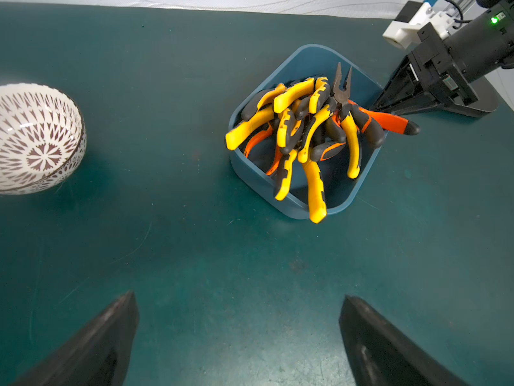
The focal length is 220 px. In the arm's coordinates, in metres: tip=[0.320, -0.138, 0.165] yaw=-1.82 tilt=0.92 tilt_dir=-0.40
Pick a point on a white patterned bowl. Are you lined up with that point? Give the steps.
White patterned bowl: at (13, 141)
Going straight down, the gripper lands at: (212, 300)
Error right in the picture ≈ -0.228 m
Error up in the picture ≈ 0.147 m
Picture right, in the arm's axes = (cos(yaw), sin(yaw)) = (cos(-1.82), sin(-1.82)) = (-0.247, -0.969)
Picture up, in the arm's axes = (-sin(yaw), cos(yaw)) = (0.969, -0.247)
Move = error right · picture right + error up · picture up = -0.228 · (-0.247, -0.969) + 0.147 · (0.969, -0.247) = (0.199, 0.185) m
New position = tip + move = (0.320, -0.138) + (0.199, 0.185) = (0.519, 0.047) m
Distance to move = √(0.199² + 0.185²) = 0.272 m
Lined up (within 0.02 m)? 0.272 ≥ 0.02, so no
